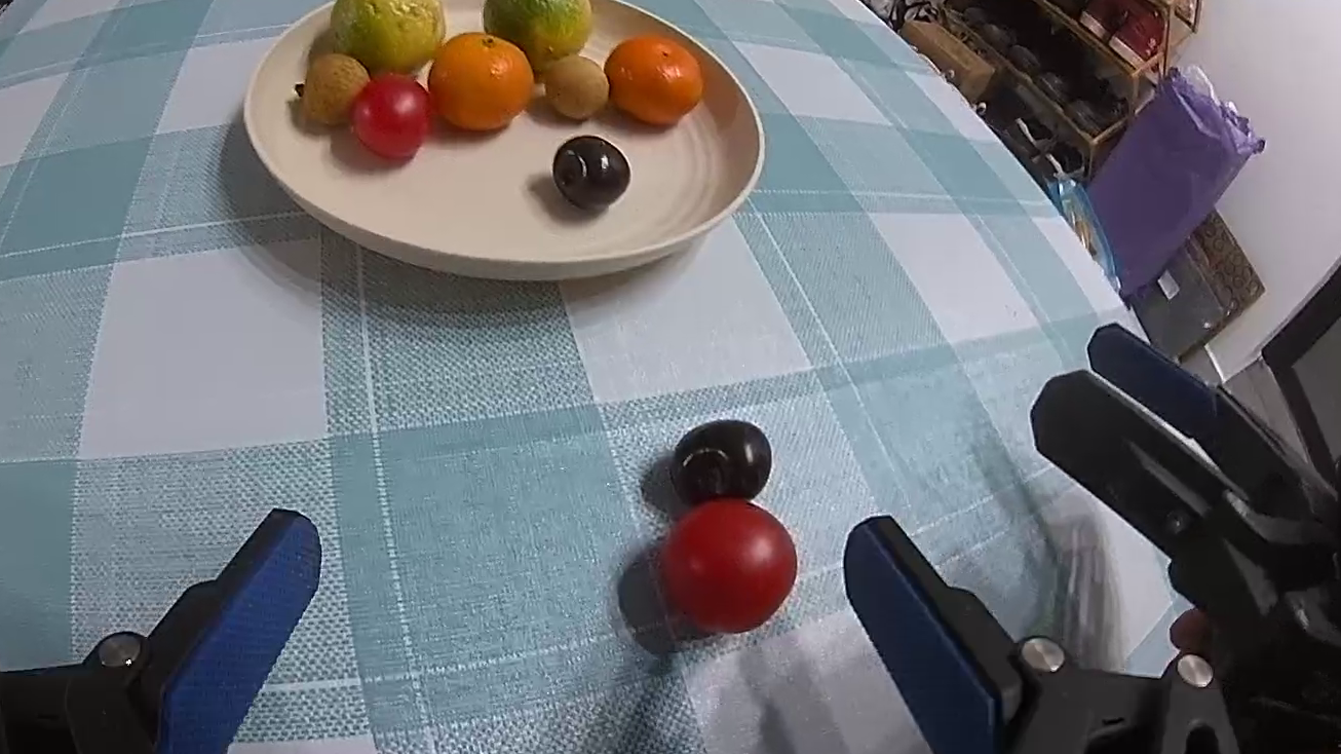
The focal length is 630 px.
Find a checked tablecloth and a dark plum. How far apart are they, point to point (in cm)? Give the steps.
Checked tablecloth: pixel (446, 410), depth ~ 18.7 cm
Dark plum: pixel (720, 463), depth ~ 16.9 cm
Gap in the image plane ~ 8.0 cm
Depth gap = 18.7 - 16.9 = 1.8 cm
Straight-line distance = sqrt(gap in the image plane**2 + depth gap**2) = sqrt(8.0**2 + 1.8**2) = 8.2 cm
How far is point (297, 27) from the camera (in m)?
0.25
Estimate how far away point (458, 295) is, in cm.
21.4
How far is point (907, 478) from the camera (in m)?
0.20
